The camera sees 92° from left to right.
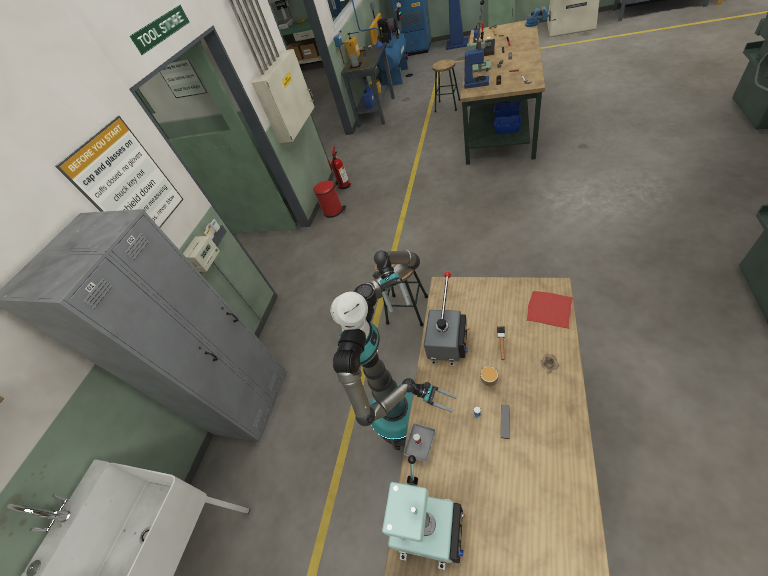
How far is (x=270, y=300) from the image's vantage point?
3742mm

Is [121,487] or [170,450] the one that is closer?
[121,487]

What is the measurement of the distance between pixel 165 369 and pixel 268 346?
1434 millimetres

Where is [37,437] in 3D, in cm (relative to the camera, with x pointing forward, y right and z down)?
(186.8, -173.1, 74.7)

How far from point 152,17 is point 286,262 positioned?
2.324 m

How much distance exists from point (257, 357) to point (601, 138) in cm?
442.0

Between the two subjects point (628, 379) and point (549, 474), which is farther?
point (628, 379)

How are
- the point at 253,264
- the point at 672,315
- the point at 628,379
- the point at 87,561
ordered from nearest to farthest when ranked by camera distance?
the point at 87,561 < the point at 628,379 < the point at 672,315 < the point at 253,264

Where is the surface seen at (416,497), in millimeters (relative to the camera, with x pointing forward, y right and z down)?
(1305, 113, 731)

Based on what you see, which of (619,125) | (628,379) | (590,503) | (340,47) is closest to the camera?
(590,503)

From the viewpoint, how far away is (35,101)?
6.027ft

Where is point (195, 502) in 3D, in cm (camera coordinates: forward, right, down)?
(209.4, -105.6, 120.2)

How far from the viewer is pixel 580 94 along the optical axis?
5042 millimetres

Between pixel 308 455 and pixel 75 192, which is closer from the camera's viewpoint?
pixel 75 192

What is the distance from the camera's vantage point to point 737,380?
2.433 meters

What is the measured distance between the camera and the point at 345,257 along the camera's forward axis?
401.8cm

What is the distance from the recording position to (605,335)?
9.262 feet

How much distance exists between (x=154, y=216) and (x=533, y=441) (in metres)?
2.608

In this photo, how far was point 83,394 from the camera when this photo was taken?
2.072 meters

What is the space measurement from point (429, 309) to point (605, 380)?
139.8 centimetres

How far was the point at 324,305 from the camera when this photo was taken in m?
3.646

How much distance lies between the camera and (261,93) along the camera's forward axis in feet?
11.380

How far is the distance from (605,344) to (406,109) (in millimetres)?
4668
